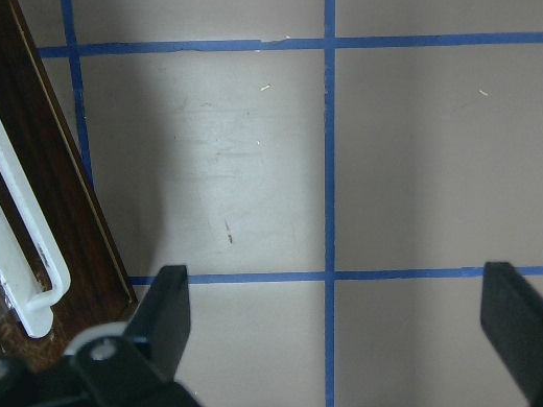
Along the gripper's own axes, the handle is offset from the fingertips by 7.7 inches to the left, 3.7 inches down and 5.8 inches forward.
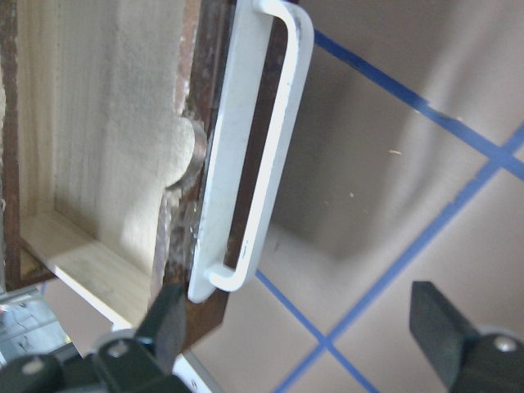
Along the gripper's own axes, the handle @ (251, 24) is offset from the fingertips by 0.8 inches to the left, 4.4 inches up and 1.7 inches forward.
